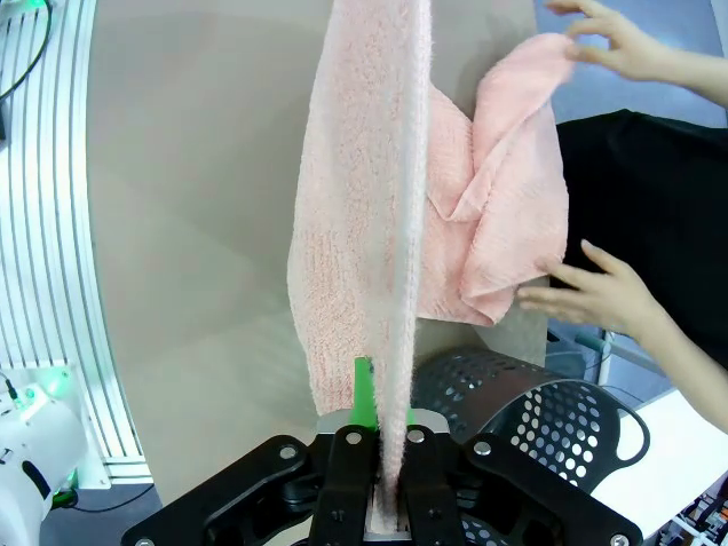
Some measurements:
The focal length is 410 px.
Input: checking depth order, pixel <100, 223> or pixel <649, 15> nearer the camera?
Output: Should be pixel <100, 223>.
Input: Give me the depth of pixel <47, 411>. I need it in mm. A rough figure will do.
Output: The camera is 491 millimeters from pixel <47, 411>.
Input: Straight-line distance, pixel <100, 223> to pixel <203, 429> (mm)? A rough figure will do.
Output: It's about 283 millimeters.
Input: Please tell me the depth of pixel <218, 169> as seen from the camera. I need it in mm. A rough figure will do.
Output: Estimated at 433 millimeters.
